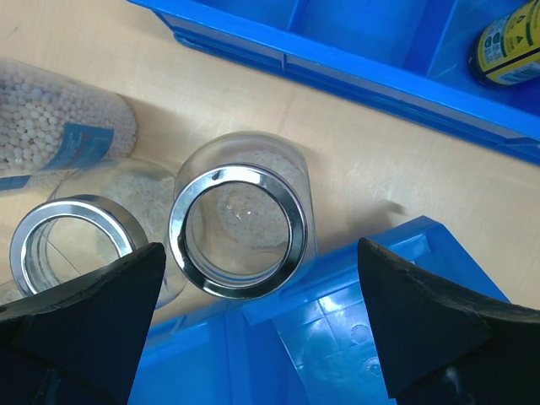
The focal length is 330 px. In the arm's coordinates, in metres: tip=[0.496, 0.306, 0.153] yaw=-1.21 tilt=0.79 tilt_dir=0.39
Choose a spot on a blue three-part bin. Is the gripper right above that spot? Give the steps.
Blue three-part bin: at (295, 346)
Where the gripper would land: (269, 218)
Error right in the picture ~ 0.019 m
Error up in the picture ~ -0.110 m
Picture right, in the arm's axes = (cos(yaw), sin(yaw)) = (cos(-1.21), sin(-1.21)) = (0.353, -0.936)
Picture up, in the arm's axes = (-sin(yaw), cos(yaw)) = (0.936, 0.353)
Move = error right * picture right + error up * picture up = 0.019 * (0.353, -0.936) + (-0.110) * (0.936, 0.353) = (-0.096, -0.057) m
Goal = tip + move = (0.496, 0.306) + (-0.096, -0.057) = (0.400, 0.249) m
Length of the move = sqrt((-0.096)**2 + (-0.057)**2) = 0.112 m
Lined up (within 0.02 m)? 0.112 >= 0.02, so no
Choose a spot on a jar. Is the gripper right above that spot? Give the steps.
Jar: at (242, 224)
Where the gripper would land: (269, 218)
Error right in the picture ~ -0.021 m
Error up in the picture ~ -0.005 m
Picture right, in the arm's axes = (cos(yaw), sin(yaw)) = (cos(-1.21), sin(-1.21)) = (0.353, -0.936)
Picture up, in the arm's axes = (-sin(yaw), cos(yaw)) = (0.936, 0.353)
Move = error right * picture right + error up * picture up = -0.021 * (0.353, -0.936) + (-0.005) * (0.936, 0.353) = (-0.012, 0.018) m
Goal = tip + move = (0.496, 0.306) + (-0.012, 0.018) = (0.484, 0.324) m
Length of the move = sqrt((-0.012)**2 + 0.018**2) = 0.022 m
Lined up (within 0.02 m)? 0.022 >= 0.02, so no
